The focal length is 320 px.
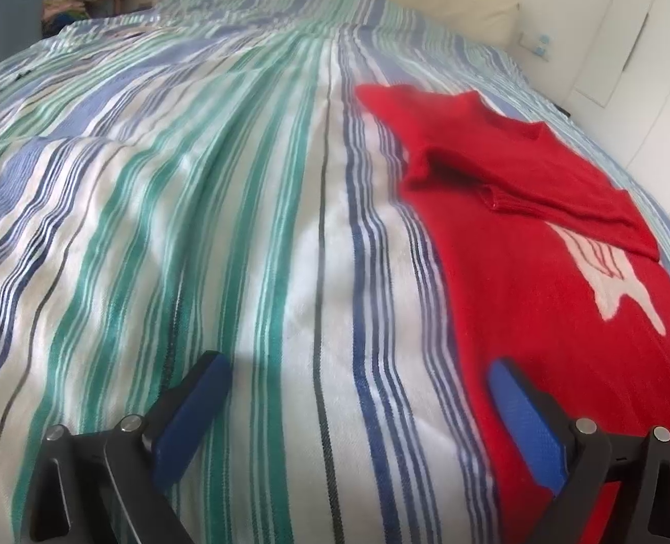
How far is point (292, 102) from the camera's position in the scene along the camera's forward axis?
22.4 cm

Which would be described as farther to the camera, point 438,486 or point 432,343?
point 432,343

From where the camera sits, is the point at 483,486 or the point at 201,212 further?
the point at 201,212

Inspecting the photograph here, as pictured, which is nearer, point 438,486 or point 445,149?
point 438,486

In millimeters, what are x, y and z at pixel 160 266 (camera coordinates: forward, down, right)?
(102, -2, -63)

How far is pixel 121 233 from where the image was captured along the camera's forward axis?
0.347 ft

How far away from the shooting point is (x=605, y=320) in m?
0.136

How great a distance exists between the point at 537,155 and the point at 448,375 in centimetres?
30.9

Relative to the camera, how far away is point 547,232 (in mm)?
180

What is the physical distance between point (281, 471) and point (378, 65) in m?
0.496

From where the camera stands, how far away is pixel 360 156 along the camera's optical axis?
0.620ft

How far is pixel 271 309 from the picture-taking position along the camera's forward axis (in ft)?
0.337

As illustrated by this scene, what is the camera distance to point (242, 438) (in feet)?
0.247

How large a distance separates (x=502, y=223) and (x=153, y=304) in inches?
7.34

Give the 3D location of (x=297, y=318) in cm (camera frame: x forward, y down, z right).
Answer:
(10.3, 1.5, -1.3)

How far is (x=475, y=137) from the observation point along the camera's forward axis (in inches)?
9.86

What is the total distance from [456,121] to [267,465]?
0.308 metres

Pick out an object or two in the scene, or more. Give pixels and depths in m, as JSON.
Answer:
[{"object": "striped bedspread", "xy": [208, 216], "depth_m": 0.122}, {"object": "red sweater", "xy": [540, 298], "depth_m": 0.134}, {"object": "white motif", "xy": [612, 278], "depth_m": 0.169}]
